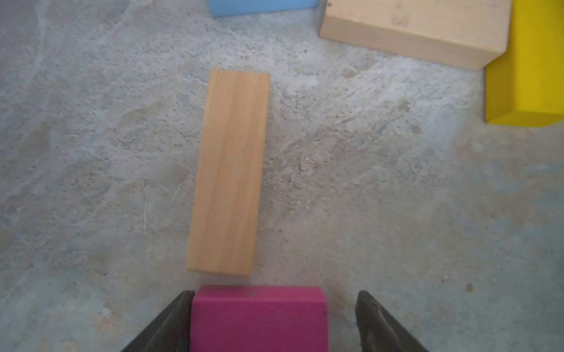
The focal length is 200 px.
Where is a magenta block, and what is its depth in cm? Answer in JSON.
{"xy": [251, 318], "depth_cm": 8.3}
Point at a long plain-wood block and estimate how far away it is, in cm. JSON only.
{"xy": [222, 236], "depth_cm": 8.8}
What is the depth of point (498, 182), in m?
0.10
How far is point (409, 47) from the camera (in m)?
0.10
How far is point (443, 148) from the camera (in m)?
0.11
